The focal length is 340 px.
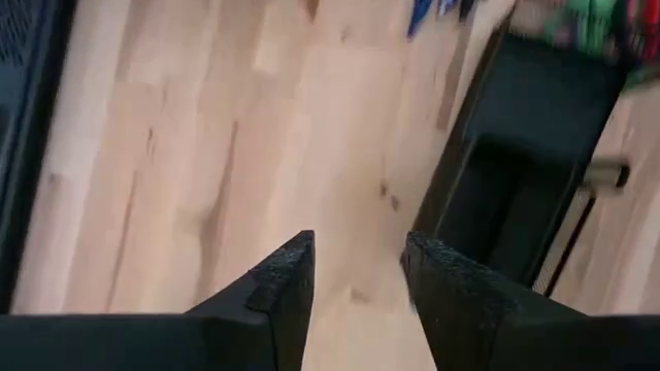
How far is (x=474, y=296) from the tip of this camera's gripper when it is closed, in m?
0.048

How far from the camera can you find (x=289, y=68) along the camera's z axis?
291mm

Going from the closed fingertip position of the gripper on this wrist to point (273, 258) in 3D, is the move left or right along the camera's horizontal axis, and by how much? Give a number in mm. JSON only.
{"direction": "left", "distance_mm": 25}

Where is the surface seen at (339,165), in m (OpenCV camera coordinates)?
(0.006, -0.020, 0.289)

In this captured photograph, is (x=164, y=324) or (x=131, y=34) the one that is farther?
(x=131, y=34)

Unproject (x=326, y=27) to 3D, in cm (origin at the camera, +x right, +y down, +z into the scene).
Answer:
(-0.6, -13.9, 28.7)

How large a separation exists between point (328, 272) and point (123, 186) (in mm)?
208

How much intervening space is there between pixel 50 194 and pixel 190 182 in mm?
145

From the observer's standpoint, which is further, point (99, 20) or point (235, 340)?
point (99, 20)

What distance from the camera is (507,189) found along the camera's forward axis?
25.5cm

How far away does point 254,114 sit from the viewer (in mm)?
296

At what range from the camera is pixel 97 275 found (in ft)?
1.035

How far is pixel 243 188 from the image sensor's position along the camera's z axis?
11.75 inches

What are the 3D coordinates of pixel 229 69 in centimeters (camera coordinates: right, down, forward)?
(-9.2, -10.7, 29.7)

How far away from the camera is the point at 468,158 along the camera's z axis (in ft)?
0.833

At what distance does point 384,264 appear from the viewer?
0.941ft

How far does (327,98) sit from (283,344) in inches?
9.72

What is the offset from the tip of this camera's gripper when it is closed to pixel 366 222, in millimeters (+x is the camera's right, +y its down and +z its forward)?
(19, 9, 178)

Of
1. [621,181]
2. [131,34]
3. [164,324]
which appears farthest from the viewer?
[131,34]

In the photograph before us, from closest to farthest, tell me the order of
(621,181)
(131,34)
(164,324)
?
(164,324) → (621,181) → (131,34)

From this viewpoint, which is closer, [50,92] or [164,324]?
[164,324]

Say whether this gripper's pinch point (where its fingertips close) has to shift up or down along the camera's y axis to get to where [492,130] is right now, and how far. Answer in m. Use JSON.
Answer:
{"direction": "up", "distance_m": 0.063}

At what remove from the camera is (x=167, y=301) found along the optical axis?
308mm

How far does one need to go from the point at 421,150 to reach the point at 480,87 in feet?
0.215

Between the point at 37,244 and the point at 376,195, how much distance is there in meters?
0.331

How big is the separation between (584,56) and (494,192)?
0.397 ft

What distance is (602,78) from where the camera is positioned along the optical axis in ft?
0.808
